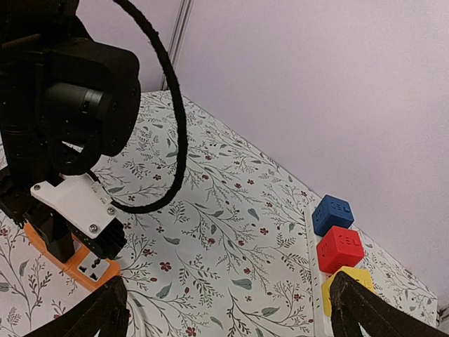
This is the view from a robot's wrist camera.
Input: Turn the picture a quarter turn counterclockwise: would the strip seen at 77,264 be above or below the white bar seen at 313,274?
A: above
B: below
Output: B
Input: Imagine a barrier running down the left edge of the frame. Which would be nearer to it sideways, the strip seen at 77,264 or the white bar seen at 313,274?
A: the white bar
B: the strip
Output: B
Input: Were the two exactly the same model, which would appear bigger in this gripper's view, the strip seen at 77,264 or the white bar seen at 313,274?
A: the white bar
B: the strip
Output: B
